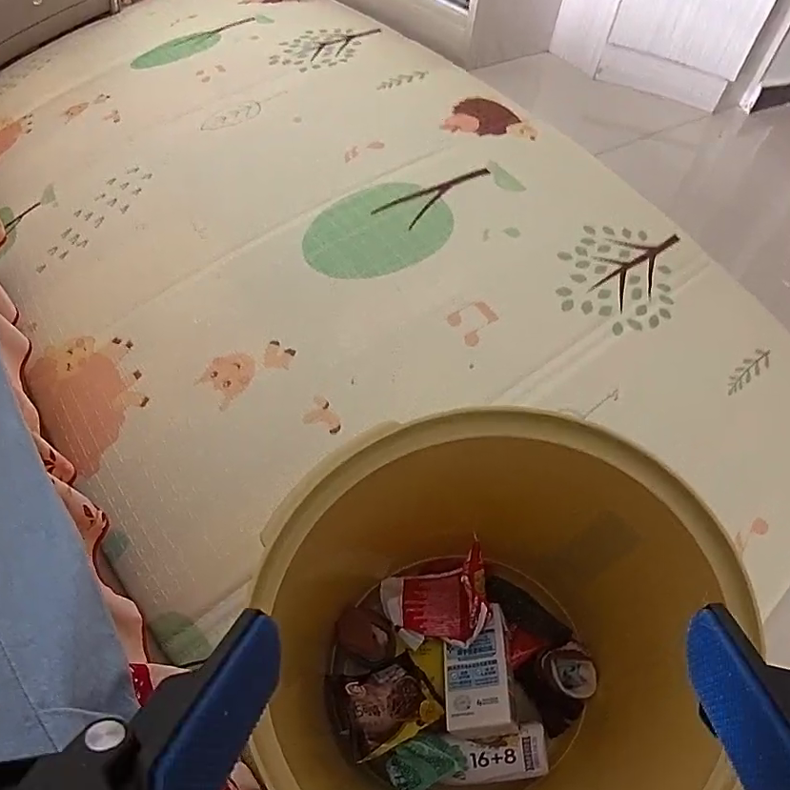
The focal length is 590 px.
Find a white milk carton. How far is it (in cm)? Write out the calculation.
Location: (477, 681)
Edge pixels: (444, 676), (507, 668)
Span in pixels = sqrt((507 - 444)**2 + (676 - 668)**2) = 64 px
Actual span ~ 5.2 cm
Depth = focal length * actual span / span in pixels = 590 * 5.2 / 64 = 47.9 cm
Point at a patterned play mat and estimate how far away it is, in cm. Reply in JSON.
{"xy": [311, 205], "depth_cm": 72.6}
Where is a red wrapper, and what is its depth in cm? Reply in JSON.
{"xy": [444, 600], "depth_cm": 49.1}
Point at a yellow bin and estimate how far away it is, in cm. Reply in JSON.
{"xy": [330, 510], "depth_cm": 30.7}
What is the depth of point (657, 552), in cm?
37.8
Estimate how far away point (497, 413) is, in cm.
33.9
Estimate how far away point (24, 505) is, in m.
0.26
